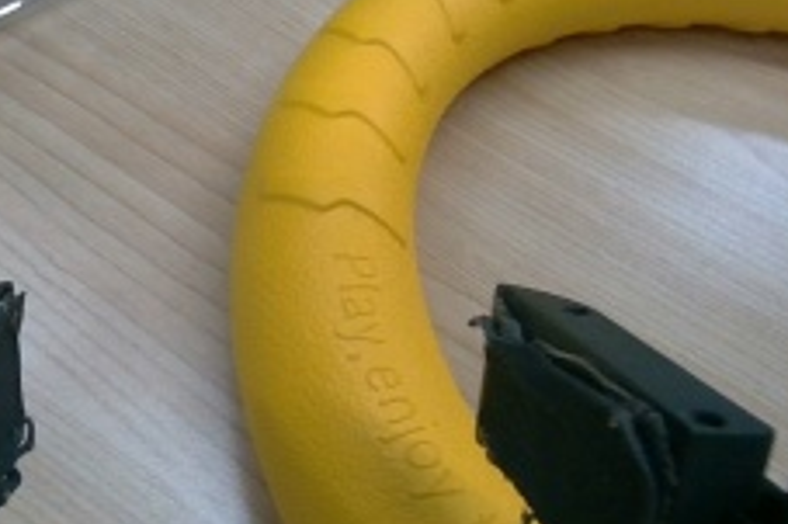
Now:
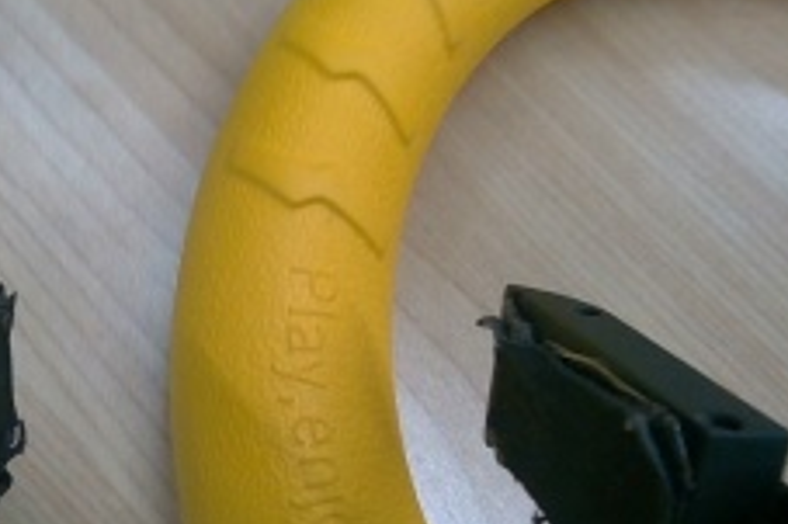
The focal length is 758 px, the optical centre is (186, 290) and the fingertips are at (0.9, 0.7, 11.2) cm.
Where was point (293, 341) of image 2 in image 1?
[348, 309]
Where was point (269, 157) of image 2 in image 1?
[293, 180]
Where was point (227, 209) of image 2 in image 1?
[265, 226]
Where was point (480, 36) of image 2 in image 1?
[441, 84]
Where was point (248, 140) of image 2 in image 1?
[272, 174]
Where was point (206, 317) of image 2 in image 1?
[262, 308]
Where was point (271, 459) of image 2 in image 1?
[352, 406]
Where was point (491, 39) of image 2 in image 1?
[450, 89]
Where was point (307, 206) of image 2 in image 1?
[334, 208]
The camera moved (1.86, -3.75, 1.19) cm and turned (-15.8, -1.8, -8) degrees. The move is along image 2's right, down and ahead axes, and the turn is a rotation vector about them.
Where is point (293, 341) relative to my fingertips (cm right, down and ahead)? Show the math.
Match in image 1: (348, 309)
Lens distortion: small
With the camera's turn undone = (348, 309) rotated by (15.8, 1.8, 8) degrees = (389, 121)
Disparity in y = 121 - 341 = -220 px
Pixels from centre = 121 - 290 = -169 px
Depth = (focal length * move down - pixels from centre * move ahead) / disparity = (758 * (-3.75) - (-169) * 1.19) / (-220) = (-2842.5 - (-201.11)) / (-220) = -2641.39 / (-220) = 12.0 cm
Right of the camera = (x - centre x) * depth / focal length = (293 - 186) * 12.0 / 758 = 1.7 cm
Down from the camera = (y - centre y) * depth / focal length = (341 - 290) * 12.0 / 758 = 0.8 cm
From the fingertips = (right, down, depth) - fingertips = (1.7, 0.8, 12.0) - (0.9, 0.7, 11.2) = (0.8, 0.1, 0.8) cm
Between the fingers? maybe
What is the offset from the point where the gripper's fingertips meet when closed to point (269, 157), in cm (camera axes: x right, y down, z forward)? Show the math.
Match in image 1: (293, 180)
Lens distortion: small
With the camera's turn undone = (293, 180) rotated by (15.8, 1.8, 8) degrees = (358, -29)
Disparity in y = -29 - 157 = -186 px
Pixels from centre = -29 - 290 = -319 px
Depth = (focal length * move down - pixels from centre * move ahead) / disparity = (758 * (-3.75) - (-319) * 1.19) / (-186) = (-2842.5 - (-379.61)) / (-186) = -2462.89 / (-186) = 13.2 cm
Right of the camera = (x - centre x) * depth / focal length = (269 - 186) * 13.2 / 758 = 1.4 cm
Down from the camera = (y - centre y) * depth / focal length = (157 - 290) * 13.2 / 758 = -2.3 cm
From the fingertips = (right, down, depth) - fingertips = (1.4, -2.3, 13.2) - (0.9, 0.7, 11.2) = (0.5, -3.0, 2.0) cm
Between the fingers? no
